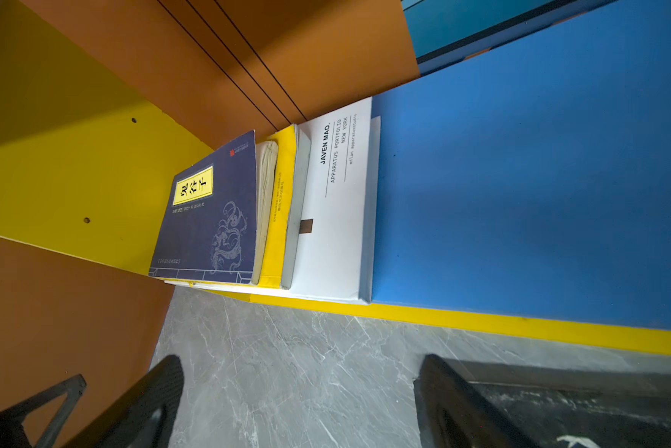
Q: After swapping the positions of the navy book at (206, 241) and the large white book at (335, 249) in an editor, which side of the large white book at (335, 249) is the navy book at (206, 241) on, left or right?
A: Right
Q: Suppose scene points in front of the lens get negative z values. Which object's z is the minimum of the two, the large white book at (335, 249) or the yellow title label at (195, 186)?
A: The yellow title label
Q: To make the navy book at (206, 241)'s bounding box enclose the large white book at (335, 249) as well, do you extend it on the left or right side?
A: Right
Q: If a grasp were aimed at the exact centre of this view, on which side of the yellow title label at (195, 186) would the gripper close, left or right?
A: Right
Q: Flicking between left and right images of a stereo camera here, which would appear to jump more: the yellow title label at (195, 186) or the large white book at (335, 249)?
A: The large white book
